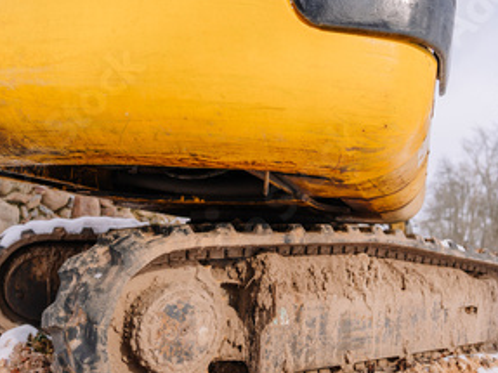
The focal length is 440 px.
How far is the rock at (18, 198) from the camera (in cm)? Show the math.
Edges: (4, 196), (32, 200)
Physical size ≈ 35.1 cm
Size in the image = √((32 − 4)² + (200 − 196)²) = 28 px
Distance from the camera = focal length × physical size / size in the image = 440 × 35.1 / 28 = 551.6 cm
